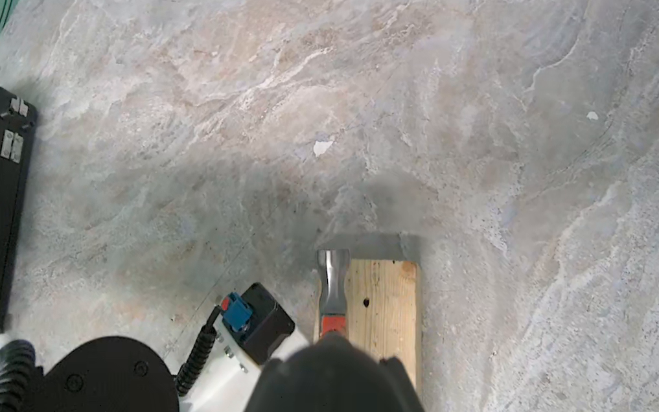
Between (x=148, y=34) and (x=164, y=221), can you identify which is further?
(x=148, y=34)

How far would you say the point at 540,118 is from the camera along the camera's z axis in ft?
1.29

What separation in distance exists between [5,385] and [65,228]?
380 mm

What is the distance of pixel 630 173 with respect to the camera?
365mm

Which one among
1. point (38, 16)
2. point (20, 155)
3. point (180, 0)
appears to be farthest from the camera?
point (38, 16)

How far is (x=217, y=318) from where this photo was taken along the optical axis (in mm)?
292

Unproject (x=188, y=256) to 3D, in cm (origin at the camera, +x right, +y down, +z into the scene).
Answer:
(-14.0, 4.3, 44.5)

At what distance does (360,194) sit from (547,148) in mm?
170

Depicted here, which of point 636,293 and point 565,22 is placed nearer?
point 636,293

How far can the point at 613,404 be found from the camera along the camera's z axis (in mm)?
333

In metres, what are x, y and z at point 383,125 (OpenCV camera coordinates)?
(0.054, -0.077, 0.431)

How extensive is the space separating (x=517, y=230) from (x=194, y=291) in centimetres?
29.8

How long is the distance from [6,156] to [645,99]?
66.3 cm

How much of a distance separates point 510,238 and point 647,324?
0.344 ft

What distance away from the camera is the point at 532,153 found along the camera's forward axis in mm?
389

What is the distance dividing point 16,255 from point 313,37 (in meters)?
0.41

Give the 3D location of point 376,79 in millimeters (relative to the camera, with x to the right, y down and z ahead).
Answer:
(50, -126, 448)

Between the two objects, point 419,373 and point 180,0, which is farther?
point 180,0

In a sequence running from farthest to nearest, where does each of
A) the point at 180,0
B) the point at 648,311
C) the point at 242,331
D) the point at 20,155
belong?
the point at 180,0 > the point at 20,155 > the point at 648,311 > the point at 242,331

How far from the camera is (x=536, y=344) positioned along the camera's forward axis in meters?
0.35

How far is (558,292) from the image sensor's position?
0.36 meters

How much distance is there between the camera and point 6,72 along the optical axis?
1.968 ft

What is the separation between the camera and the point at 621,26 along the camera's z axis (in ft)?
1.30
